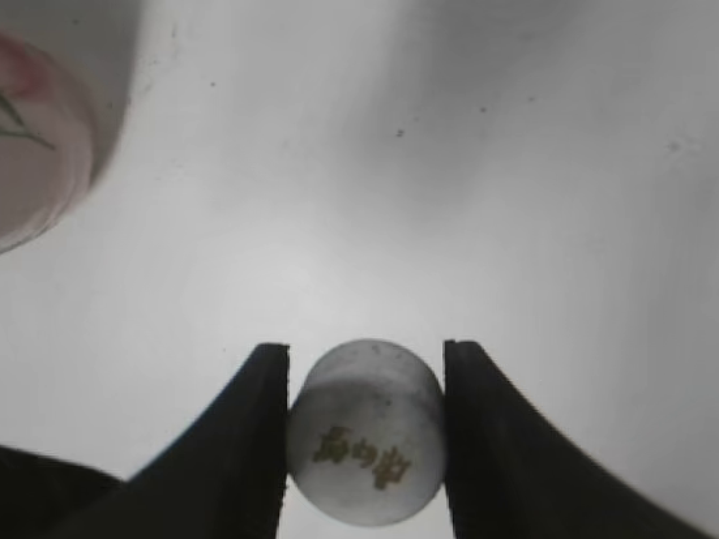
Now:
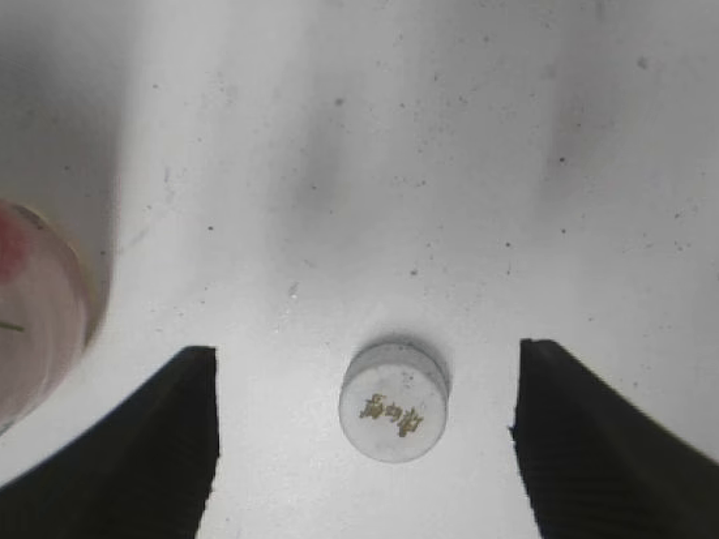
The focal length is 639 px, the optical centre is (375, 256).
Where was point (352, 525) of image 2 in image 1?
hidden
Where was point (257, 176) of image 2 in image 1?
[255, 40]
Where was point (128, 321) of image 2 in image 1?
[131, 166]
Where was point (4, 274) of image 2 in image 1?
[33, 101]
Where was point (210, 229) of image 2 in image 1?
[210, 85]
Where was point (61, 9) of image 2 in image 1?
out of view
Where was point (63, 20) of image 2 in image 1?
out of view
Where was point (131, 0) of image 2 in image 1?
out of view
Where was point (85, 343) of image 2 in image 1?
[90, 183]
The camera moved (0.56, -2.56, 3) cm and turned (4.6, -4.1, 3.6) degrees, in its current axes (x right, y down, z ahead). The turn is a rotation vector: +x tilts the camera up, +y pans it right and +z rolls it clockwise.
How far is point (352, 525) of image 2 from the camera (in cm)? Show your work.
Same point in image 1: hidden, so can't triangulate
Depth by eye ≈ 18.9 cm
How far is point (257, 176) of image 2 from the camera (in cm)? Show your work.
Same point in image 1: (255, 40)
Lens distortion: small
Corrected for the turn = (255, 40) rotated by (-4.6, 4.1, -3.6) degrees = (293, 104)
Disparity in y = 104 − 176 = -72 px
Pixels from centre = 104 − 256 = -152 px
Depth = (focal length × move down − pixels from centre × move ahead) ÷ disparity = (639 × (-2.56) − (-152) × 3) ÷ (-72) = (-1635.84 − (-456)) ÷ (-72) = -1179.84 ÷ (-72) = 16.4 cm
